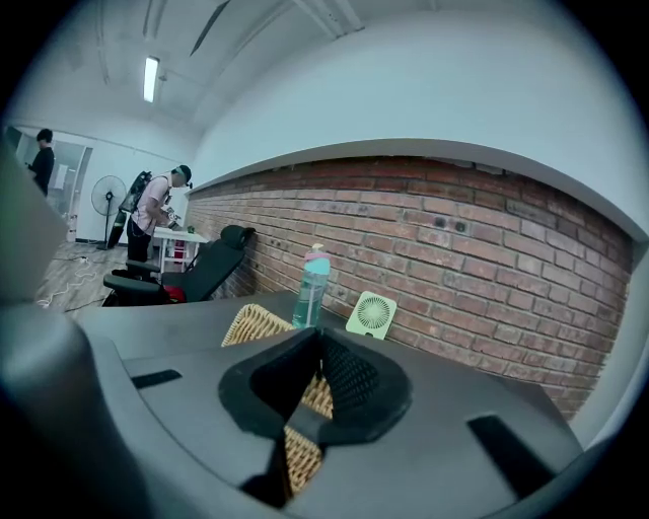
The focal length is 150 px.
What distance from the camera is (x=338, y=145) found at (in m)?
0.540

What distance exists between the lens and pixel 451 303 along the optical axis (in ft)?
1.345

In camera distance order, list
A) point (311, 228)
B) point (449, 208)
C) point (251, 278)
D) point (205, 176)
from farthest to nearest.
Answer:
point (205, 176) > point (251, 278) > point (311, 228) > point (449, 208)

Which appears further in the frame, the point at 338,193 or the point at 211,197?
the point at 211,197

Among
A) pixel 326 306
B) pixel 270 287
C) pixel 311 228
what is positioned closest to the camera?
pixel 326 306

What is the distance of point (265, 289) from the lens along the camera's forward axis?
35.65 inches

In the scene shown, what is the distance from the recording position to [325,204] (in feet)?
2.324

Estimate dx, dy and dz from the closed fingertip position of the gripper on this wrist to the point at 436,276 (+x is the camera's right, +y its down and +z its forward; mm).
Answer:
(390, 18, 339)

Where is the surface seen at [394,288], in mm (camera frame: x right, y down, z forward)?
(261, 120, 518)

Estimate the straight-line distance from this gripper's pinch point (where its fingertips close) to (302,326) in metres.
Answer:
0.398

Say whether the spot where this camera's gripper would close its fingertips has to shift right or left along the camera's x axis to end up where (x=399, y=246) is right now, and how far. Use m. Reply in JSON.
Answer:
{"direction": "right", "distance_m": 0.282}

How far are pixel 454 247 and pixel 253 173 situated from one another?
139.5cm

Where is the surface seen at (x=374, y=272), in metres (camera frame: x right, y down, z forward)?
(0.197, 0.065, 0.563)

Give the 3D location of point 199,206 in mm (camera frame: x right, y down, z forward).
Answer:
(-2039, -808, 2068)

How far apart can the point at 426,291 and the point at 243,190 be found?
4.689ft

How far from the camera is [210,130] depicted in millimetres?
2215

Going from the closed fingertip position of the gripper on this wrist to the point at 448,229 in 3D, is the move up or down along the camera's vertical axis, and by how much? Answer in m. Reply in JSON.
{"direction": "up", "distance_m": 0.140}

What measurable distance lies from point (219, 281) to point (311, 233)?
0.552 m

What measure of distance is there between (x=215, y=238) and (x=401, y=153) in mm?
1759

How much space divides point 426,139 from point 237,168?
4.016 ft

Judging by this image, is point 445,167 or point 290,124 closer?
point 445,167

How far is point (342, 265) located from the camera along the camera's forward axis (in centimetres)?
64.0

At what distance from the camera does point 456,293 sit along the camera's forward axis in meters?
0.404

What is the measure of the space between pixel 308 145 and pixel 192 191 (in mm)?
3049

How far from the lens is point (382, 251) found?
55.3 centimetres

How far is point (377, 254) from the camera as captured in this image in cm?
56.2

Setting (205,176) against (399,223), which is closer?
(399,223)
